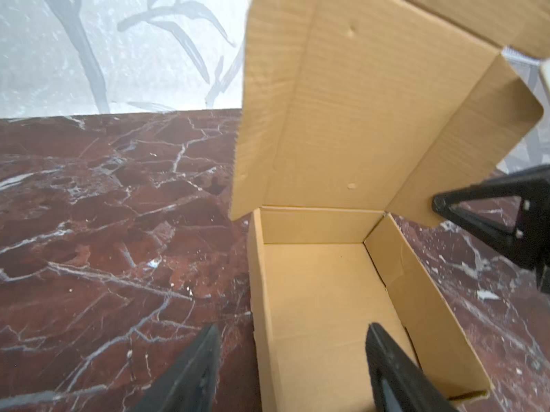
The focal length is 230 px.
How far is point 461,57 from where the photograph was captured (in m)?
0.142

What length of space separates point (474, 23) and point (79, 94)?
591 mm

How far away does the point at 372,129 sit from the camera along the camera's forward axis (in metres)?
0.168

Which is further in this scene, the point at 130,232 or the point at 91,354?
the point at 130,232

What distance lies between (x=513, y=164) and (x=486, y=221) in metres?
0.563

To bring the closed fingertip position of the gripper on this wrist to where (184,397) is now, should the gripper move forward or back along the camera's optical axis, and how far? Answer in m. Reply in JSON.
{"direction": "back", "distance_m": 0.024}

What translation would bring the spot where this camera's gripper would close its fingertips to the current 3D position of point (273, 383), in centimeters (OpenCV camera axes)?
(-0.8, 3.7, 2.6)

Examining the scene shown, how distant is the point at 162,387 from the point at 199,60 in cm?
57.4

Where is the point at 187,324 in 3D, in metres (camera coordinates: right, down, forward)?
(-0.075, 0.097, 0.210)

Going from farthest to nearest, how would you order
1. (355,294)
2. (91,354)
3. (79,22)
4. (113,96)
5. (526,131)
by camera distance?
(113,96), (79,22), (355,294), (91,354), (526,131)

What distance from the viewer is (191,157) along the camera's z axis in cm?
39.5

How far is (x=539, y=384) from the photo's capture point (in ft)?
0.647

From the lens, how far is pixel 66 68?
1.420 feet

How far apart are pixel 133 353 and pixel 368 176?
0.236 metres

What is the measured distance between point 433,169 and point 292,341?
7.34 inches

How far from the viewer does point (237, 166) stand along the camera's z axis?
13.4 centimetres

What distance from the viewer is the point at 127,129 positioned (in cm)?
43.2

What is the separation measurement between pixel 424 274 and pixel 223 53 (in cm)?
55.2

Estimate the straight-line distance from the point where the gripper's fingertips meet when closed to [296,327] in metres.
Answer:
0.115

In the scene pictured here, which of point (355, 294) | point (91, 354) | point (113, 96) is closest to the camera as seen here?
point (91, 354)

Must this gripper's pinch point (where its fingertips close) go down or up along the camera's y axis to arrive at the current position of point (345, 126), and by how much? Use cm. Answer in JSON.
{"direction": "up", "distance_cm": 10.3}

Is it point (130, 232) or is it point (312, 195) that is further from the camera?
point (130, 232)

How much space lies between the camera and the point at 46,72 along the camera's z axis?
0.426m

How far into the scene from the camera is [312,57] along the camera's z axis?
12.8cm

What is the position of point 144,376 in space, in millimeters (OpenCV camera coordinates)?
(-96, 119, 182)

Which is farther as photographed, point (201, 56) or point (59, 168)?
point (201, 56)

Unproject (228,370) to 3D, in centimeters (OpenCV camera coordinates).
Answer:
(-3.6, 12.2, 18.8)
